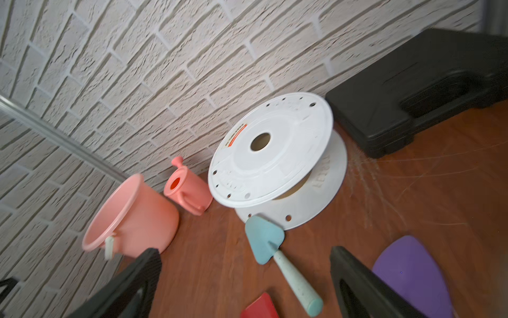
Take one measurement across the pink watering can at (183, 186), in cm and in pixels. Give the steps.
Actual size ~ 13.9 cm
Opposite edges: (172, 174), (205, 210)
Size in the image = sqrt((205 - 172)**2 + (210 - 174)**2) = 49 px
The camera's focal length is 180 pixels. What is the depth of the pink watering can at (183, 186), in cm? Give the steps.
Distance from the camera = focal length * actual size / size in the image = 180 * 13.9 / 49 = 51.1 cm
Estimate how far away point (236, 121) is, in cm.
57.0
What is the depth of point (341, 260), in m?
0.084
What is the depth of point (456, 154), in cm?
25.8
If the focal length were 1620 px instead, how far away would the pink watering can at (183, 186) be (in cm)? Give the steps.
Distance from the camera = focal length * actual size / size in the image = 1620 * 13.9 / 49 = 459.6 cm
